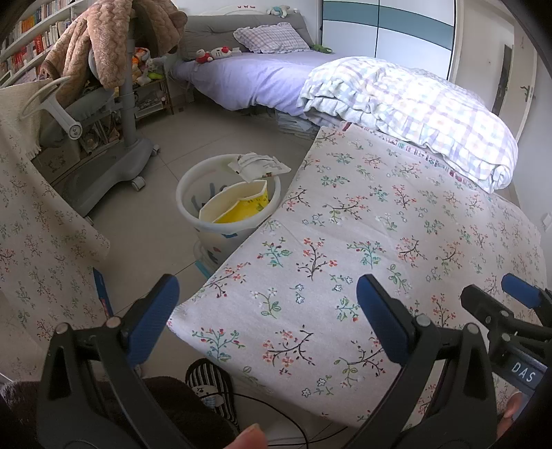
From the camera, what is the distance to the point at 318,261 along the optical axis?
0.830ft

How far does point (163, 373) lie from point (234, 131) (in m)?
1.171

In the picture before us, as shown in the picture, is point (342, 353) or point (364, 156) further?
point (364, 156)

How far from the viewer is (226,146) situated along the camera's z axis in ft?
3.376

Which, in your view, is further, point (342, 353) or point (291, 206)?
point (291, 206)

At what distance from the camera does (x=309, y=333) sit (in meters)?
0.194

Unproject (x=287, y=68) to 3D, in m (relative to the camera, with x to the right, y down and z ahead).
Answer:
(0.082, -0.608, 0.715)

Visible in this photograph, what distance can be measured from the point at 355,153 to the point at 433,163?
8.89 inches

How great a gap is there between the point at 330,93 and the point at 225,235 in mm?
494

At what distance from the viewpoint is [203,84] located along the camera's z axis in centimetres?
110.9

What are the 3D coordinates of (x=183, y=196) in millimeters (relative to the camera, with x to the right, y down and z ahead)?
(-153, -38, 364)

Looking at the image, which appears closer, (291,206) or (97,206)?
(291,206)

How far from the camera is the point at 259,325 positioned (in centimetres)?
20.1

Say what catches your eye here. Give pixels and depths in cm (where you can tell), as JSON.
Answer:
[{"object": "crumpled white printed paper wrapper", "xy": [259, 166], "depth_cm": 36.8}, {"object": "grey wheeled stand", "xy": [128, 104], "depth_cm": 73.8}, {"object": "brown quilted plush garment", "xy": [107, 38]}]

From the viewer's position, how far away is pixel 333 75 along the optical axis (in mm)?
501

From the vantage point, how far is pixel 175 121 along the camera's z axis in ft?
4.312

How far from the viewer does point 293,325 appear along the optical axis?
0.659ft

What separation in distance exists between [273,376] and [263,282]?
0.352 feet
